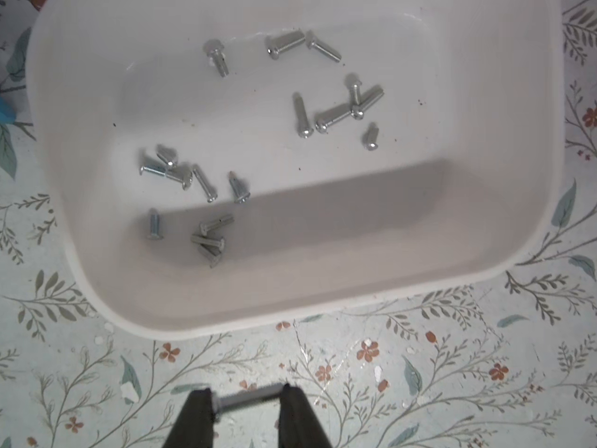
Question: Work out how far the surface at 138,179 is from the camera's viewpoint. (Unit: centimeters) A rough figure will do.
Answer: 19

Question: Which of these is closer to the viewer: the surface at 2,419 or the surface at 592,254?
Answer: surface at 2,419

Question: What's the 3D distance the surface at 138,179 to the surface at 277,230? (Unit: centimeters) A rough figure will do.
Answer: 10

